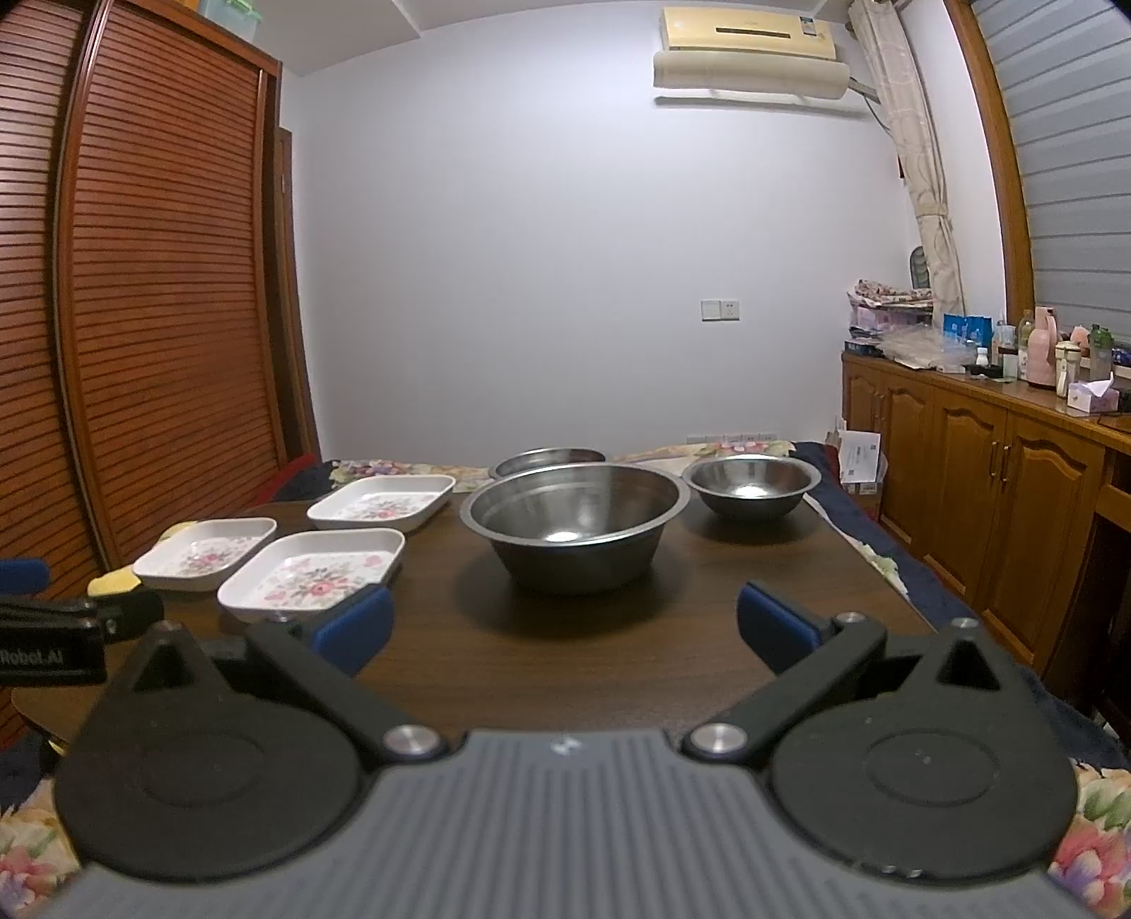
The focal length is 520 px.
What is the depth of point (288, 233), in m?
2.066
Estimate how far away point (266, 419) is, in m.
1.318
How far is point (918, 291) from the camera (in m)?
1.780
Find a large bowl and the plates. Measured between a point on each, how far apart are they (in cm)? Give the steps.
Large bowl: pixel (575, 524), depth ≈ 46.8 cm
Plates: pixel (312, 575), depth ≈ 41.4 cm
Difference in the image plane ≈ 23.7 cm
Depth difference = 46.8 − 41.4 = 5.4 cm
Distance = √(difference in the image plane² + depth difference²) = √(23.7² + 5.4²) = 24.3 cm
